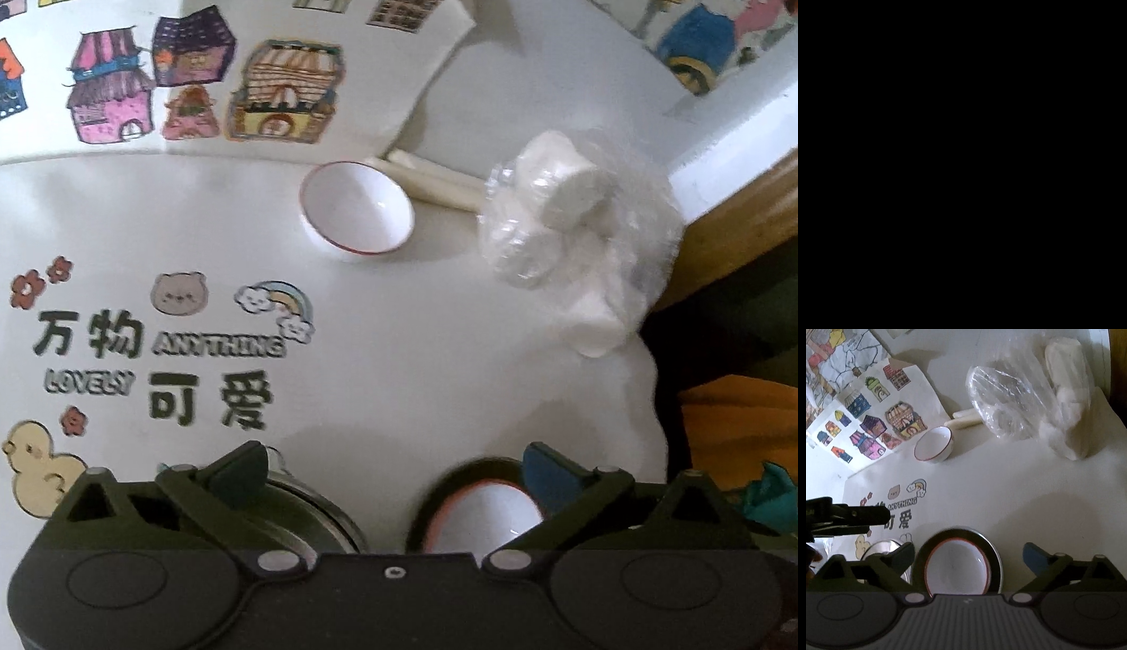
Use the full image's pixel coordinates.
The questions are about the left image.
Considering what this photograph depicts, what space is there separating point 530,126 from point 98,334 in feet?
1.28

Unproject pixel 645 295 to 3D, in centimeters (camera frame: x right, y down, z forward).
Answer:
(21.9, -3.0, 30.4)

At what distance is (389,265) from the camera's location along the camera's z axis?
32.3cm

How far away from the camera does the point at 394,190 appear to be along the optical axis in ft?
1.02

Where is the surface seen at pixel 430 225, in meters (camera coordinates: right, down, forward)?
(0.028, -0.092, 0.359)

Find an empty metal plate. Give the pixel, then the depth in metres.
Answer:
(310, 508), 0.198 metres

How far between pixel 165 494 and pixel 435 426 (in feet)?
0.74

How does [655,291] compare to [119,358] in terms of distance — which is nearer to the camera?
[119,358]

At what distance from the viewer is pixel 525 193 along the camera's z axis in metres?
0.29

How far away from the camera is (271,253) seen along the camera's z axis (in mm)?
284

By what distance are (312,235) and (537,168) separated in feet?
0.59

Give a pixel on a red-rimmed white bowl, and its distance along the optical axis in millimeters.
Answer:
[491, 510], 222 millimeters

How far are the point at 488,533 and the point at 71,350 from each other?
299 millimetres

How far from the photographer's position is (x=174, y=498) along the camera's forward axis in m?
0.07

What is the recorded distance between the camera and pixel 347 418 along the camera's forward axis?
0.855ft

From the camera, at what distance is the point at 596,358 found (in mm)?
389

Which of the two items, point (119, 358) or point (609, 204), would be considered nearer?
point (119, 358)

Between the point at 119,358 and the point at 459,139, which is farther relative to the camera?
the point at 459,139

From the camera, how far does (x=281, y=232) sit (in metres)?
0.29
